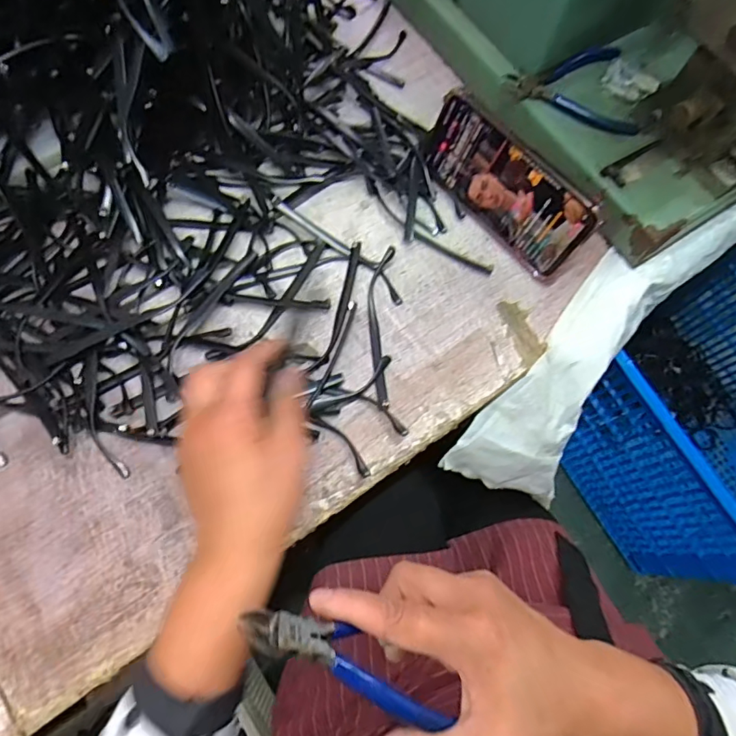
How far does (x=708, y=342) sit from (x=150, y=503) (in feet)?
4.310

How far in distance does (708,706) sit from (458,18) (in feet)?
1.870

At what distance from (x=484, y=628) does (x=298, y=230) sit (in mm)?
337

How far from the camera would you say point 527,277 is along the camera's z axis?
0.449 metres

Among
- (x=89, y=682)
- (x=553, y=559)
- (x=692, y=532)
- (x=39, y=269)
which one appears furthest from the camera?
(x=692, y=532)

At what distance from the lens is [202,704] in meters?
0.238

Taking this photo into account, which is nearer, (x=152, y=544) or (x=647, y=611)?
(x=152, y=544)

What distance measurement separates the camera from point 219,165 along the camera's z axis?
453 mm

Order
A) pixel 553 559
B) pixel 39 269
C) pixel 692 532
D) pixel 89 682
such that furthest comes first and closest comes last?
pixel 692 532 > pixel 553 559 > pixel 39 269 > pixel 89 682

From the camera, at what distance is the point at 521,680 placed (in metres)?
0.226

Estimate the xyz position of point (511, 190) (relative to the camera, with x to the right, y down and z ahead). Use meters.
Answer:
(0.119, -0.148, 0.424)

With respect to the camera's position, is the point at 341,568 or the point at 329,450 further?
the point at 341,568

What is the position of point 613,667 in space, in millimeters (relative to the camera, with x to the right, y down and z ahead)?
(124, 151, 256)

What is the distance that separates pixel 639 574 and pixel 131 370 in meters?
1.100

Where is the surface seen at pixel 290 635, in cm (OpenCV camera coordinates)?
(-3.5, 11.9, 22.6)

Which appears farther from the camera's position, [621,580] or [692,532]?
[621,580]

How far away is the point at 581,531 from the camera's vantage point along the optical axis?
112.4 centimetres

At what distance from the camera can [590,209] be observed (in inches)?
15.20

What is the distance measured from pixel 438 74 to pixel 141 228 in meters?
0.338

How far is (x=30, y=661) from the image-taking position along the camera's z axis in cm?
32.7

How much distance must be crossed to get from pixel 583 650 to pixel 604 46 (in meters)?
0.519

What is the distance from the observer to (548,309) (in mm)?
440

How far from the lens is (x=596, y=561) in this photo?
111.0 centimetres
